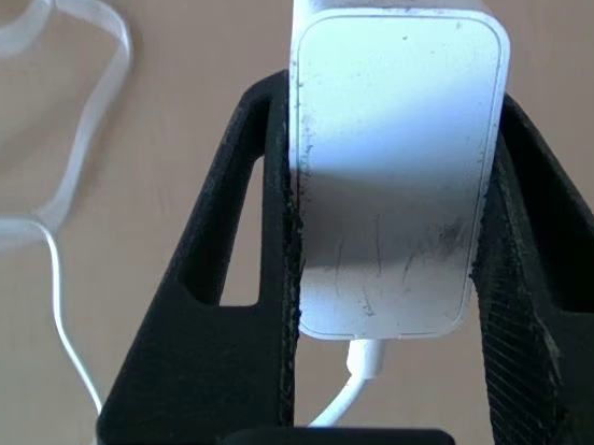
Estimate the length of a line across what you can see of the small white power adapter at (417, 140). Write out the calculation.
Physical size ≈ 2.9 cm
Opposite edges: (290, 137), (495, 142)
Size in pixels = √((495 - 290)² + (142 - 137)²) = 205 px
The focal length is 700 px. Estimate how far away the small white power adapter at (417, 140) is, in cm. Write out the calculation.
Depth = focal length · physical size / size in pixels = 700 · 2.9 / 205 = 9.9 cm
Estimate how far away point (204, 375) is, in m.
0.072
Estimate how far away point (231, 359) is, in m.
0.074
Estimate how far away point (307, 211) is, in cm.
10.5
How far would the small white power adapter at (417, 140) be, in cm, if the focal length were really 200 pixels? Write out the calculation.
Depth = focal length · physical size / size in pixels = 200 · 2.9 / 205 = 2.8 cm
